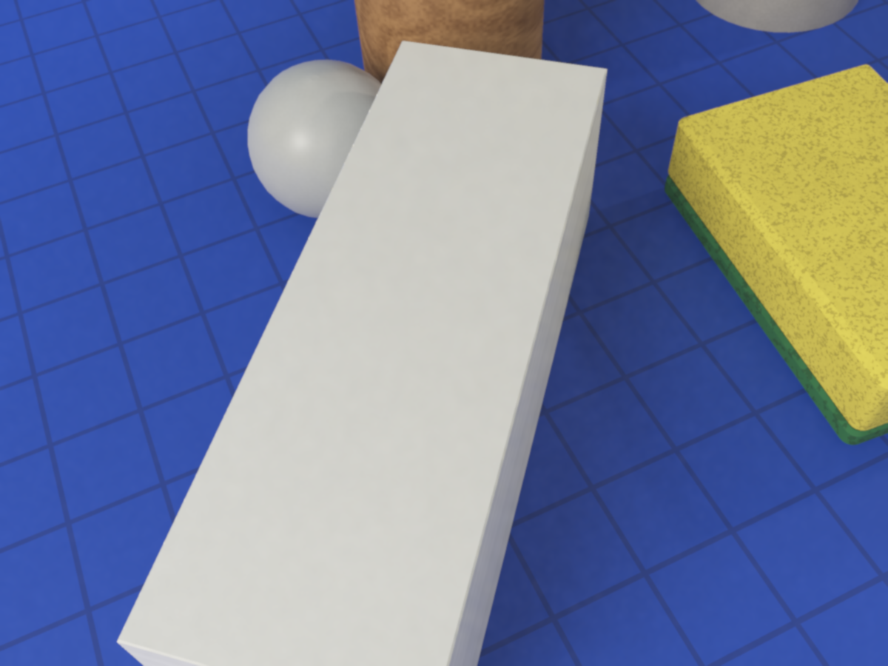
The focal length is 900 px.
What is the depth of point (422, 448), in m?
0.158
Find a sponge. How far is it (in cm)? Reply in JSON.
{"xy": [802, 230], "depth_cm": 21.4}
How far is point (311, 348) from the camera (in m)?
0.171
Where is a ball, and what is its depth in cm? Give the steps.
Position in the image: (308, 130)
Endpoints: (271, 193), (334, 60)
Size in pixels = √((334 − 271)² + (193 − 60)²) = 147 px
Real size ≈ 3.9 cm
Depth = focal length × real size ÷ size in pixels = 900 × 3.9 ÷ 147 = 23.9 cm
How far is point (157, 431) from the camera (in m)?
0.222
